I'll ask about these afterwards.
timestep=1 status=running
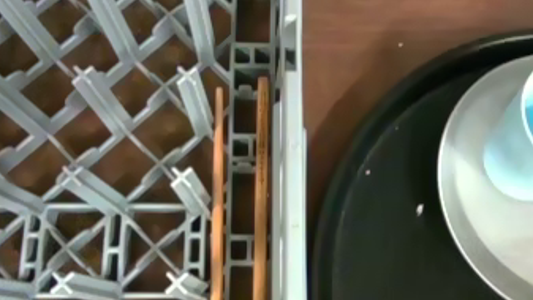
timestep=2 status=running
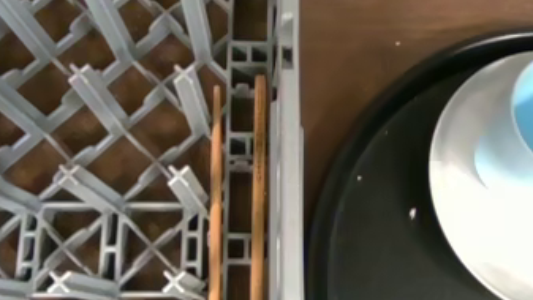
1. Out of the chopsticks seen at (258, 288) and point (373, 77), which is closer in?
the chopsticks seen at (258, 288)
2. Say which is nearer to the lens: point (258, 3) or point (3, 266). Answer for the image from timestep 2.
point (3, 266)
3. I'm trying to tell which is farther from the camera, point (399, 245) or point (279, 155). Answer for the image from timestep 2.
point (399, 245)
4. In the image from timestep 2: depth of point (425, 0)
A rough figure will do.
16 in
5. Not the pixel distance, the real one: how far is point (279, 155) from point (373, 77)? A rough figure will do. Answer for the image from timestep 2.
6 in
